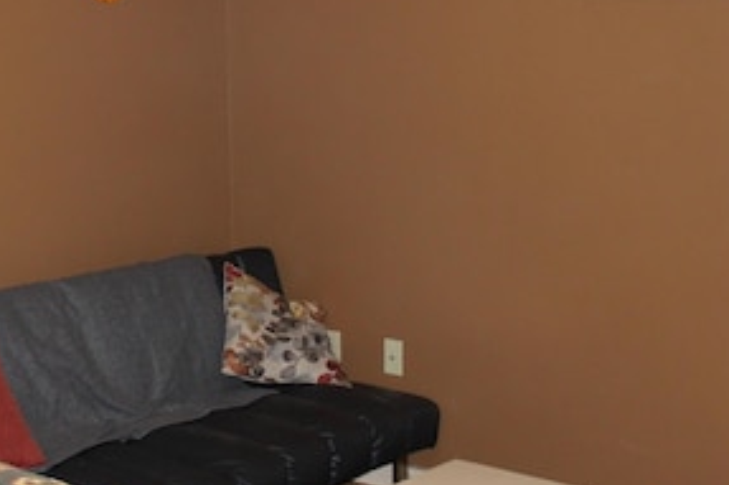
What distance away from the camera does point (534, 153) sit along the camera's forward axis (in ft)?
13.3

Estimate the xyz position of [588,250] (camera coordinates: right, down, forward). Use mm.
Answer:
(653, 21, 4006)

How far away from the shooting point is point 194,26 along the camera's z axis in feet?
15.1

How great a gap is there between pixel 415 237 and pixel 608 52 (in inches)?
35.0

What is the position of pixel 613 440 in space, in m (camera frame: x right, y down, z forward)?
(0.73, 0.58, 4.04)

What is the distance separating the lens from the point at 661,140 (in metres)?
3.84

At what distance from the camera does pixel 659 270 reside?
153 inches

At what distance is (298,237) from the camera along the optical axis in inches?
183

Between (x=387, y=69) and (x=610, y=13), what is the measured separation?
0.80 m

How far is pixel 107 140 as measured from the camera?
14.2 feet

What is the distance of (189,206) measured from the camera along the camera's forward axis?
465cm

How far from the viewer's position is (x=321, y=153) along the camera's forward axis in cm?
455

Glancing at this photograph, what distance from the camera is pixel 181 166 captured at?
15.1ft

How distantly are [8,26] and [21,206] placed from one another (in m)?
0.55

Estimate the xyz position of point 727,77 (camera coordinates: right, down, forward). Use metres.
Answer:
(0.98, -0.45, 3.71)

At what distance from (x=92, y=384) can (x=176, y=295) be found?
46cm

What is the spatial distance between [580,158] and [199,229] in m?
1.42

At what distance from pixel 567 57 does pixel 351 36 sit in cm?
79
